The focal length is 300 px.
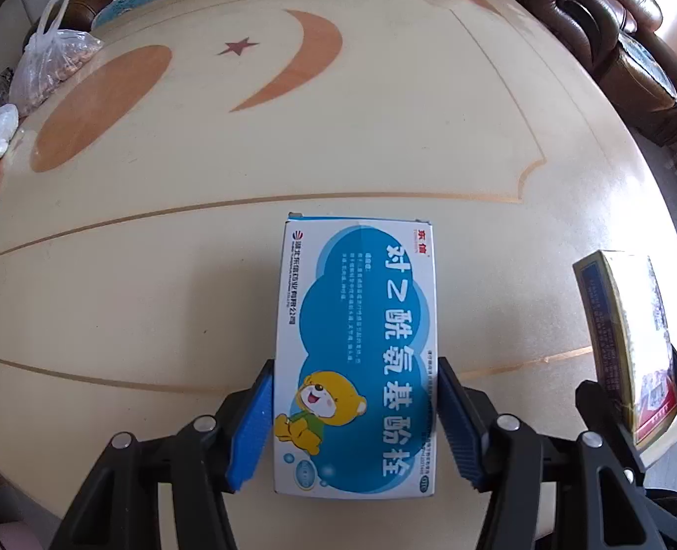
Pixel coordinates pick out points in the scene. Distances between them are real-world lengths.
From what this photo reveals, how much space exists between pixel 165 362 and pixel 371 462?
11.0 cm

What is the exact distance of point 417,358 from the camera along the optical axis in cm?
10.2

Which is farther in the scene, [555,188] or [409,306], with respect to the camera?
[555,188]

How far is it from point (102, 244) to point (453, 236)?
0.21 meters

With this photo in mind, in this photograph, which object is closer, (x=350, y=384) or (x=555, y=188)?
(x=350, y=384)

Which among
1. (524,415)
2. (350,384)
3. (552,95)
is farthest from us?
(552,95)

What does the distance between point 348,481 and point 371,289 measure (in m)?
0.07

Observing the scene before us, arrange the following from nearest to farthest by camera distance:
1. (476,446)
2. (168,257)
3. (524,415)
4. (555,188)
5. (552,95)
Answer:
(476,446), (524,415), (168,257), (555,188), (552,95)

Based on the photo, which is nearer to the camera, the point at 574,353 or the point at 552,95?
the point at 574,353

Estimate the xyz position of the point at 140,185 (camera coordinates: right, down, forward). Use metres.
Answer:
(-0.133, -0.061, 0.166)

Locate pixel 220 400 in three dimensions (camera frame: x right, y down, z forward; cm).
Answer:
(-5.7, 5.8, 12.7)

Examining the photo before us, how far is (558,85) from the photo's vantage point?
0.22 m

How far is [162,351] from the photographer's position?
0.438 feet

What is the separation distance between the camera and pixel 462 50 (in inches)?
8.84

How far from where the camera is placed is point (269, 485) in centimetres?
11.5

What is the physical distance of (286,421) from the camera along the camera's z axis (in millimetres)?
98

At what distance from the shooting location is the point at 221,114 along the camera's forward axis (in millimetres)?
184

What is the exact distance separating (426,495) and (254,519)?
0.09 metres

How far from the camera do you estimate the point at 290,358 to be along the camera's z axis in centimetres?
10.5

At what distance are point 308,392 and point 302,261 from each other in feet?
0.16

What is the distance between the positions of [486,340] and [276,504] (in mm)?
132

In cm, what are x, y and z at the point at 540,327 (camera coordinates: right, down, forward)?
(11.1, 2.8, 14.0)

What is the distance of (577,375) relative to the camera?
131 mm
